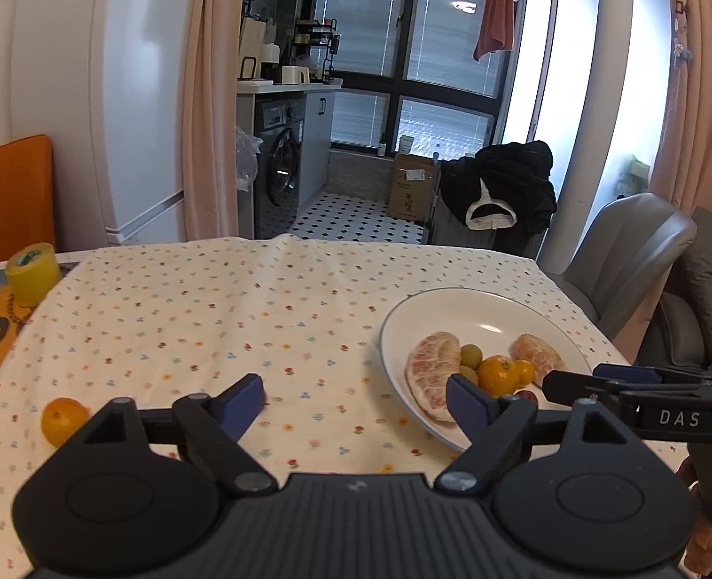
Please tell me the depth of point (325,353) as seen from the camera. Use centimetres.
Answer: Approx. 31.1 centimetres.
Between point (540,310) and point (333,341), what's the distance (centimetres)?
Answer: Approx. 27.9 centimetres.
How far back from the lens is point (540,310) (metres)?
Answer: Approx. 0.415 metres.
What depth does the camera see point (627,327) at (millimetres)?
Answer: Approx. 972 millimetres.
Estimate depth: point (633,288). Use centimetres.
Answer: Approx. 76.1 centimetres.
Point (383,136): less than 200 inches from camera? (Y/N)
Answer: Y.
